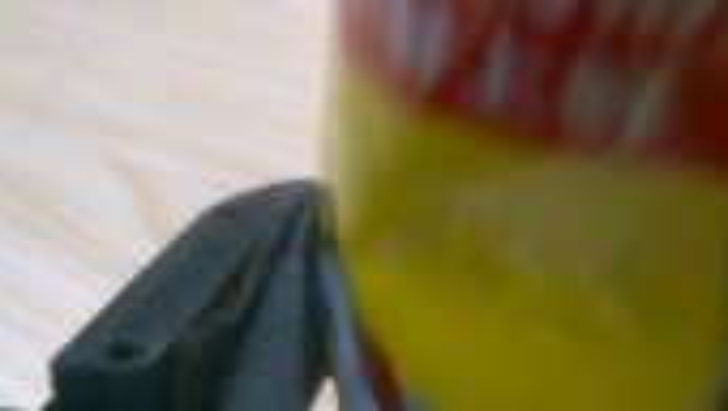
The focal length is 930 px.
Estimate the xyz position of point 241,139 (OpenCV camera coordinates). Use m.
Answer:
(-0.033, -0.019, 0.277)

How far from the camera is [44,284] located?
240mm

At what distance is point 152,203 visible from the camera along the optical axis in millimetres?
259

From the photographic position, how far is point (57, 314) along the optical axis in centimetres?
23.0

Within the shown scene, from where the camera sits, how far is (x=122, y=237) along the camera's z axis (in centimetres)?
25.0

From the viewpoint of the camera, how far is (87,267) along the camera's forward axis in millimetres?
243

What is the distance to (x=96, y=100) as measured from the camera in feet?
1.03

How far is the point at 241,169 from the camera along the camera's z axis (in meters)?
0.27

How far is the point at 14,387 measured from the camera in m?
0.21

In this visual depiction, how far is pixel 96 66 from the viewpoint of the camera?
13.25 inches
